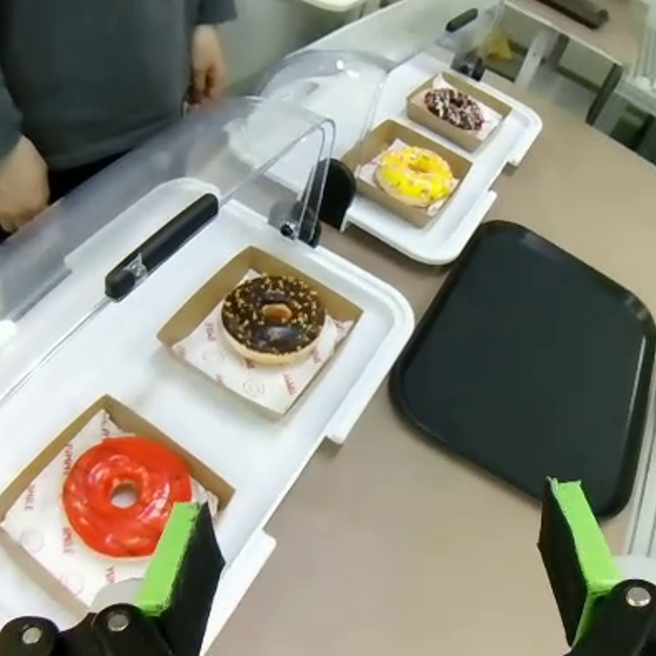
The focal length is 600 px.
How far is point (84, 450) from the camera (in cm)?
42.7
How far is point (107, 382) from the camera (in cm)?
48.0
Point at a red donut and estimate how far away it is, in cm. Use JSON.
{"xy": [135, 465], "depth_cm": 41.1}
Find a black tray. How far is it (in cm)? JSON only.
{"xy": [523, 370], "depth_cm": 60.6}
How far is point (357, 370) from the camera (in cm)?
54.5
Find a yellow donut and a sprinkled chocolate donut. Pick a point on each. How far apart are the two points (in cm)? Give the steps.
Yellow donut: pixel (413, 173), depth ≈ 70.6 cm
Sprinkled chocolate donut: pixel (272, 315), depth ≈ 53.1 cm
Difference in the image plane ≈ 22.7 cm
Depth difference = 70.6 - 53.1 = 17.5 cm
Distance = √(difference in the image plane² + depth difference²) = √(22.7² + 17.5²) = 28.7 cm
